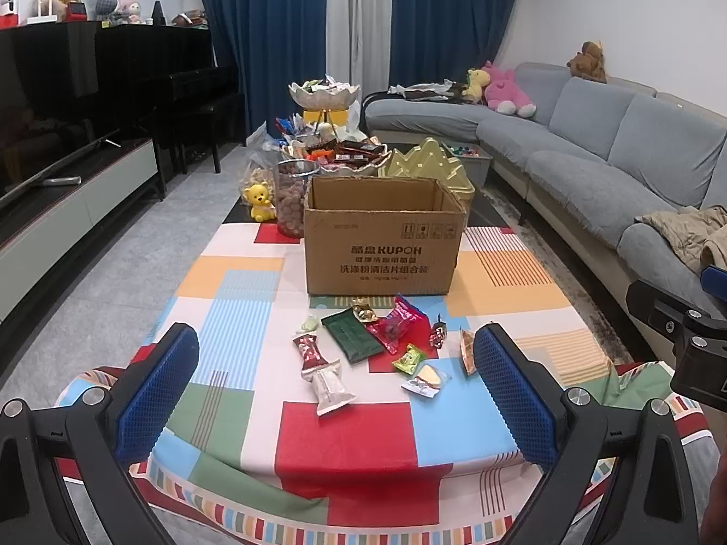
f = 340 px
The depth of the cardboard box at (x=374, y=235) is forty-seven centimetres.
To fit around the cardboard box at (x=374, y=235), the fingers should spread twenty-three centimetres.
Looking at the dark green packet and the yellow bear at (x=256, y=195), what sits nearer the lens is the dark green packet.
